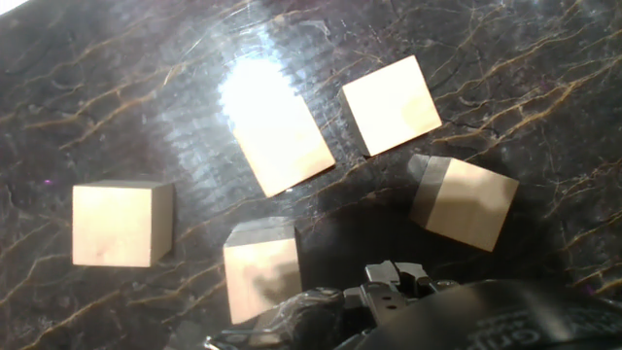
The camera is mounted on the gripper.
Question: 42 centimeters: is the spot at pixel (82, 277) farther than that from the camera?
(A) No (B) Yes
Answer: (A)

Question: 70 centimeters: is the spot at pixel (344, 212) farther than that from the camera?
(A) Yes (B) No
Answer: (B)

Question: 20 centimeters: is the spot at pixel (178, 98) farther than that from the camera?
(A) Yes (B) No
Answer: (A)

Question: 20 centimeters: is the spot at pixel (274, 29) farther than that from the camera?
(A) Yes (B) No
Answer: (A)

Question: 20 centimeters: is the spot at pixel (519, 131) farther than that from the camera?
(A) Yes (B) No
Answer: (A)

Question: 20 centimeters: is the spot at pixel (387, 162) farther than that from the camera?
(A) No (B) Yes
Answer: (B)

